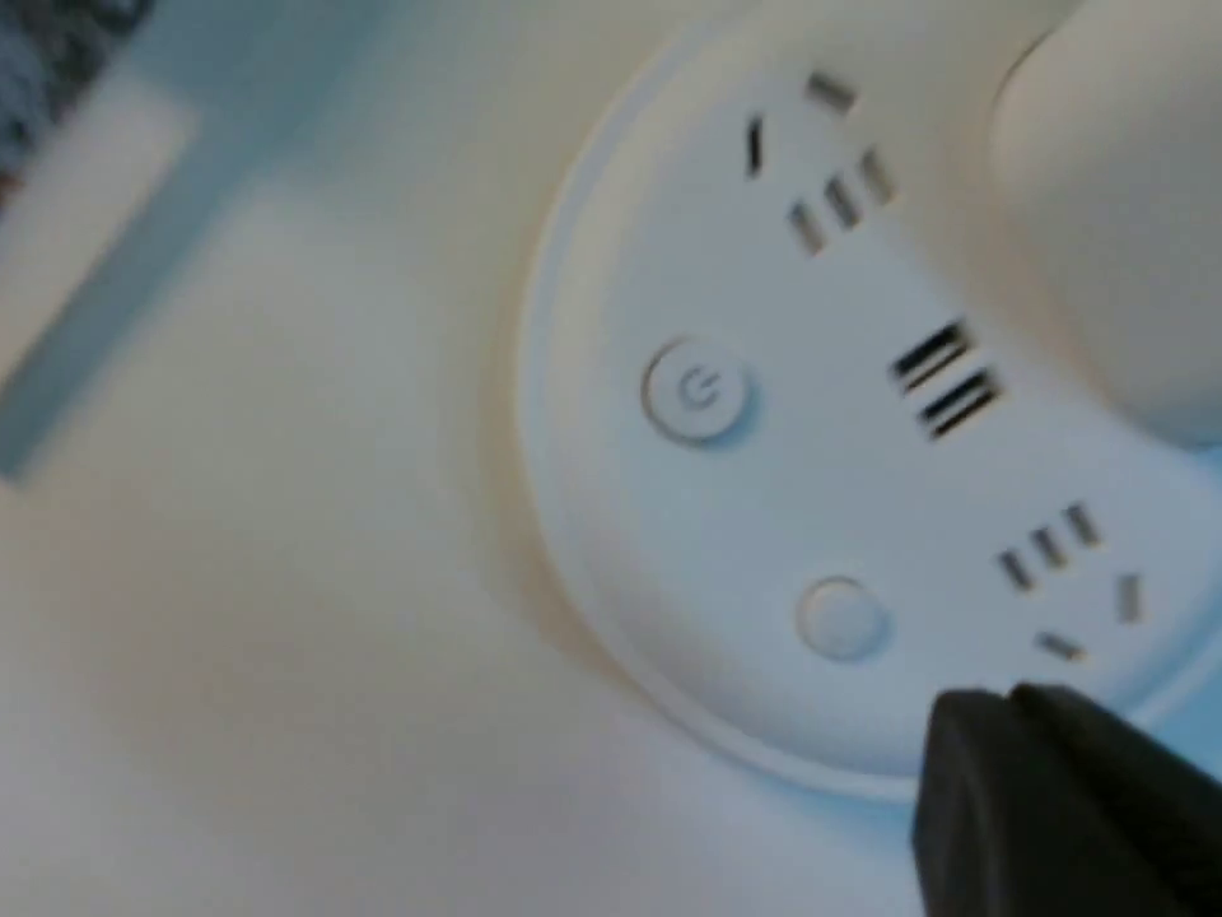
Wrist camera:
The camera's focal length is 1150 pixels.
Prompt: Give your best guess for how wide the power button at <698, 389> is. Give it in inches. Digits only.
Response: 0.6

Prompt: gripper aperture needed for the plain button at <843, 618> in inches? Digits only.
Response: 0.6

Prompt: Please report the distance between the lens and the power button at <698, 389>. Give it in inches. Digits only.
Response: 6.7

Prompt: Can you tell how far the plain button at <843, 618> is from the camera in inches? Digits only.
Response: 7.0

